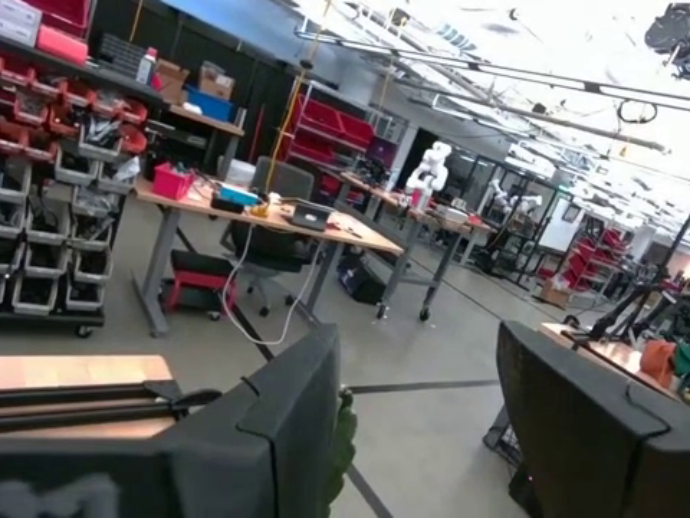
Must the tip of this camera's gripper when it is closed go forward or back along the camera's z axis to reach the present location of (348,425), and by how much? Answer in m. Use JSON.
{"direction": "forward", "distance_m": 0.287}

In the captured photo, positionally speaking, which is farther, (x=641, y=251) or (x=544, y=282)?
(x=544, y=282)

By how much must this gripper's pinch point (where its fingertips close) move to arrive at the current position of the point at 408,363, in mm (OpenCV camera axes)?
(451, 737, 3238)

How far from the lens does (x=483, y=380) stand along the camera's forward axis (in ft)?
11.55

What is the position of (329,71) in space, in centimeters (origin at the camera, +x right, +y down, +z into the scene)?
(-17.7, -230.7, 573.6)

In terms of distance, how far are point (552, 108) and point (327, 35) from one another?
285.8 centimetres

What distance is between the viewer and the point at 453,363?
362.8cm

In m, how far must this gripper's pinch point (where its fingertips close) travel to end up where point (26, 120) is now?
2.28

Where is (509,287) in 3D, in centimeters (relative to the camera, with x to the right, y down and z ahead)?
(234.2, 39.8, 646.3)

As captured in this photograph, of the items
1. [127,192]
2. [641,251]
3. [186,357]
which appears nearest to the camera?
[127,192]

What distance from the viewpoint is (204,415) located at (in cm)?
6.4

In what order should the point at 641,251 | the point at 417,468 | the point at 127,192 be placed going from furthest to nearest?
the point at 641,251, the point at 417,468, the point at 127,192

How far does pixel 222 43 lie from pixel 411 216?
9.348 feet

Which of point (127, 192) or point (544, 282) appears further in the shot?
point (544, 282)

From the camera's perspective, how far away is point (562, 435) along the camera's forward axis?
0.07 meters

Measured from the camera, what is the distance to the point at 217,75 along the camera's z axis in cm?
481.3

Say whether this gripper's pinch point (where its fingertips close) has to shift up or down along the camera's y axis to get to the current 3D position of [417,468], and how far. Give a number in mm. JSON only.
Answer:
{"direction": "down", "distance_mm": 1026}

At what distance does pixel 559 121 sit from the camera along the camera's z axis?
5385mm

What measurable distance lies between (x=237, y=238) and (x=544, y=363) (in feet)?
10.30

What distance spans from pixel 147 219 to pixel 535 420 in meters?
4.44

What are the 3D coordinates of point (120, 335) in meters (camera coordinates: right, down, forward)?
(-1.139, 0.391, 2.421)

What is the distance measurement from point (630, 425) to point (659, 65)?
5.19 metres

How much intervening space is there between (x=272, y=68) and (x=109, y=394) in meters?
5.01

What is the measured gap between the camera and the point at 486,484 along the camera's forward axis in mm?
2350

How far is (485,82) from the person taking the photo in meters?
5.66

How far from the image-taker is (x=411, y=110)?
597.4 centimetres
